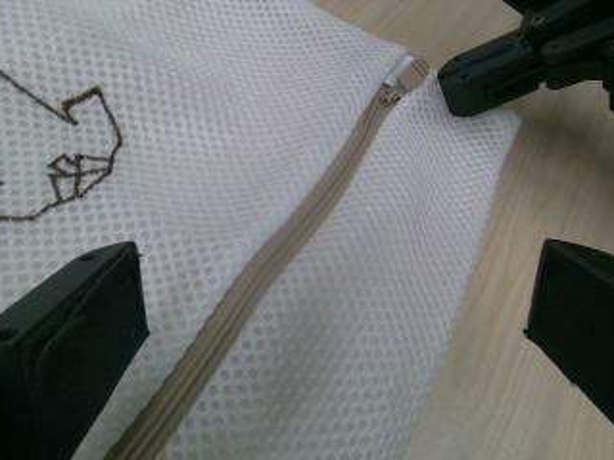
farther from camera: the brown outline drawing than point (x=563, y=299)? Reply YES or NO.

YES

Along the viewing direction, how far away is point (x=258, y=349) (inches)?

About 4.3 in

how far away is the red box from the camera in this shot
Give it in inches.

No red box in view

